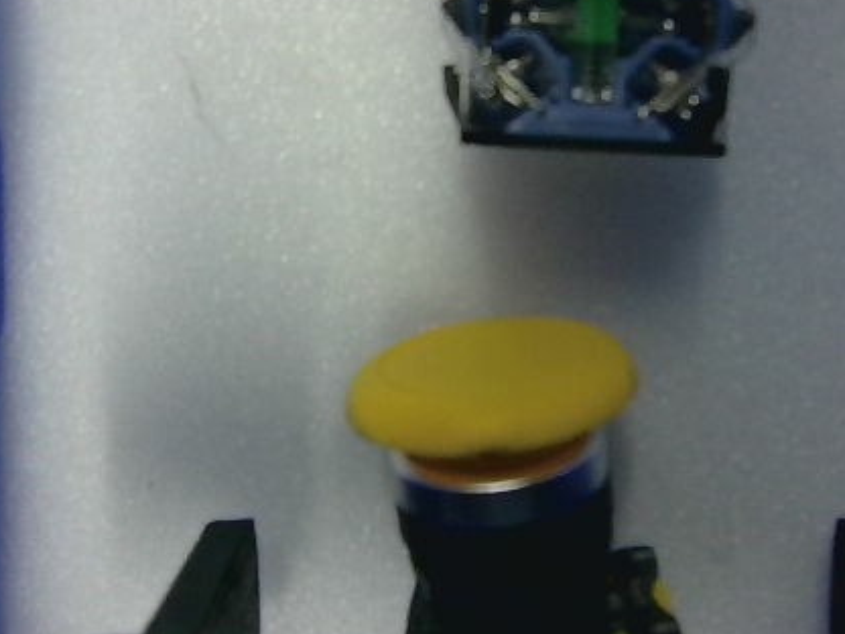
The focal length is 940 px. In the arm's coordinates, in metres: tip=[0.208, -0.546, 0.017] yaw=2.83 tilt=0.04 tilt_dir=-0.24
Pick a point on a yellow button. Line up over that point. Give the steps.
Yellow button: pixel (527, 381)
Spot straight below the gripper: (553, 537)
Offset right in the picture ≈ -0.005 m
Offset up in the picture ≈ 0.031 m
Picture right, in the arm's axes = (cos(yaw), sin(yaw)) = (cos(2.83), sin(2.83)) = (-0.952, 0.307)
Picture up, in the arm's axes = (-sin(yaw), cos(yaw)) = (-0.307, -0.952)
Move = offset right · picture right + offset up · picture up = -0.005 · (-0.952, 0.307) + 0.031 · (-0.307, -0.952) = (-0.005, -0.031) m
Target = tip + move = (0.208, -0.546) + (-0.005, -0.031) = (0.203, -0.577) m
Length of the move = √((-0.005)² + (-0.031)²) = 0.031 m
Lined up before the move (within 0.02 m)? 0.031 ≥ 0.02, so no
